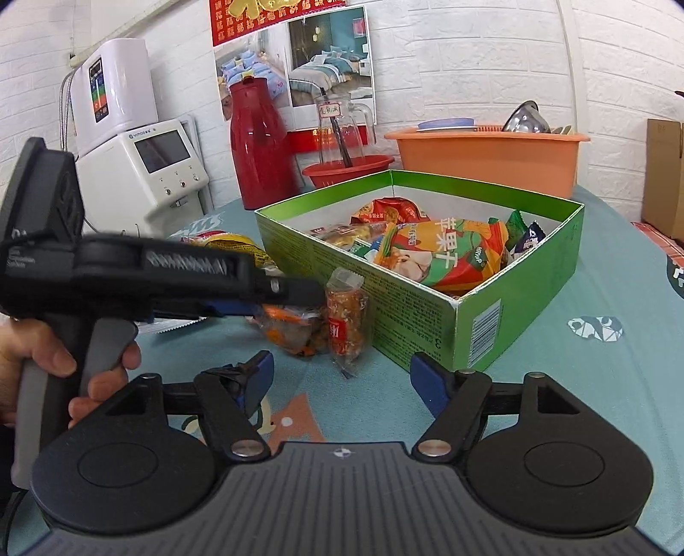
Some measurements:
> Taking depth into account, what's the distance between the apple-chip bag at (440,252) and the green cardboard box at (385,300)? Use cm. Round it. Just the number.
5
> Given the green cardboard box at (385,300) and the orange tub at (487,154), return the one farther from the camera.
orange tub
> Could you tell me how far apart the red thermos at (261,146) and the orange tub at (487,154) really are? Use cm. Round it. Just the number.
45
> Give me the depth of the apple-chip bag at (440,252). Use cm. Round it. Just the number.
20
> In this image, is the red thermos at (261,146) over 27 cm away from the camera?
Yes.
